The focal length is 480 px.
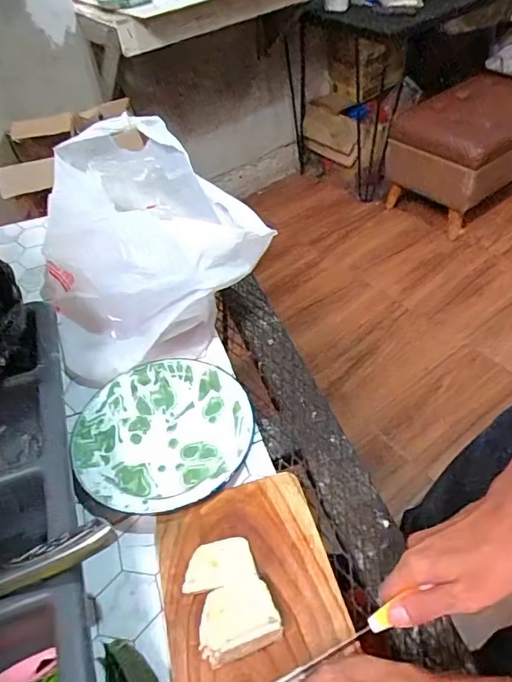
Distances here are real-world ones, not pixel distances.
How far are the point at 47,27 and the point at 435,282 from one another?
5.188 feet

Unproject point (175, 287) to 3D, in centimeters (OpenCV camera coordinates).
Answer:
(-9.8, -6.4, 58.1)

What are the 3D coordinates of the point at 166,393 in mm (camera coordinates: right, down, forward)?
(-121, 71, 646)

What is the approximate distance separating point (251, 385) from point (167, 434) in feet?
0.443

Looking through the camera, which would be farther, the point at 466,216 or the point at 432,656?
the point at 466,216

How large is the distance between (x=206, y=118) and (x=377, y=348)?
119.6cm

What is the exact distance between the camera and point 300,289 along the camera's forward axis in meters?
1.923

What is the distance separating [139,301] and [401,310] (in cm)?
139.7

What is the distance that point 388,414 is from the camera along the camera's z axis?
1525 millimetres

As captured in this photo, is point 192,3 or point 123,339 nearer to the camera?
point 123,339

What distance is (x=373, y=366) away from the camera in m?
1.647

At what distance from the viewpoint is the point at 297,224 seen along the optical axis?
2212 mm

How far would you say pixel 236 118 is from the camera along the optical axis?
2134mm

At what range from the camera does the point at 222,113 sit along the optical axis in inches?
80.80

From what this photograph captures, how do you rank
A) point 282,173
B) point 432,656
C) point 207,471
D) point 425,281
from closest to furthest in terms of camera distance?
point 432,656, point 207,471, point 425,281, point 282,173

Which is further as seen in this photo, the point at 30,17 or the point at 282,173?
the point at 282,173

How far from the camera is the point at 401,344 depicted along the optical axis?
5.617 ft

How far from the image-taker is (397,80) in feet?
7.419

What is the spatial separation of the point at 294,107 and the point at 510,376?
154.2 cm

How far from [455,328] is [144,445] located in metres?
1.459

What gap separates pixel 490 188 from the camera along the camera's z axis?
6.377 ft

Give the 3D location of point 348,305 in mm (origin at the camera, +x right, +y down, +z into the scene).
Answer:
(359, -137, 1859)

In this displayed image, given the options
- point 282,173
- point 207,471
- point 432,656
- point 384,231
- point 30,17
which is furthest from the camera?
point 282,173
